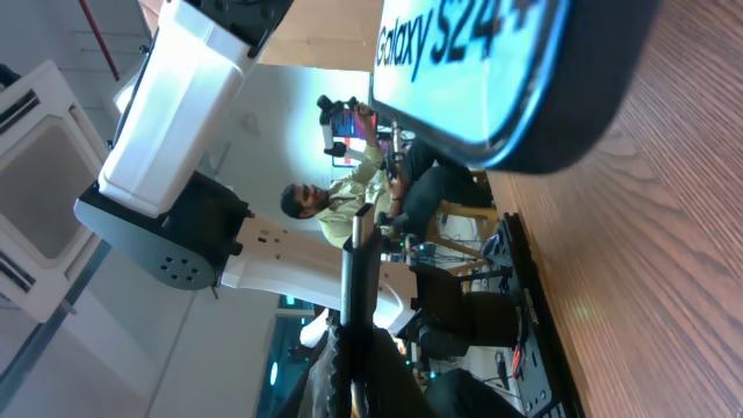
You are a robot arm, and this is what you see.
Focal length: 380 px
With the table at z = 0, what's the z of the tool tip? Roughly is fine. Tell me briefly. The drop is 217mm.
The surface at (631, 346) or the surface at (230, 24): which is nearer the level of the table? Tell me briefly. The surface at (631, 346) is lower.
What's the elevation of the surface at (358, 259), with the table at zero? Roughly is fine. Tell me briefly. Its height is 221mm.
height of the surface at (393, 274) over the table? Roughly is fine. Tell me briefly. It's 178mm up.
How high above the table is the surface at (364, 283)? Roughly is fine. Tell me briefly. It's 219mm up.
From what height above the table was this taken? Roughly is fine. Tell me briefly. The camera is at 222mm.
